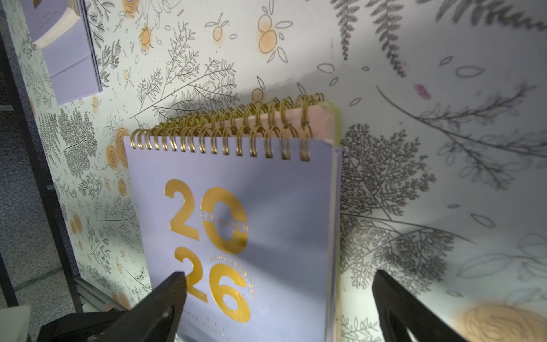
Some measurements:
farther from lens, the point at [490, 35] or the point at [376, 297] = The point at [376, 297]
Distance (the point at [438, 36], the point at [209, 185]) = 4.9 inches
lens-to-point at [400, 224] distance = 4.0 inches
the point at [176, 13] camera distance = 5.9 inches
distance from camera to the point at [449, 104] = 3.3 inches
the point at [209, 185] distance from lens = 4.2 inches
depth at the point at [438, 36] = 3.2 inches
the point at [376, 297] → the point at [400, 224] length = 1.5 inches
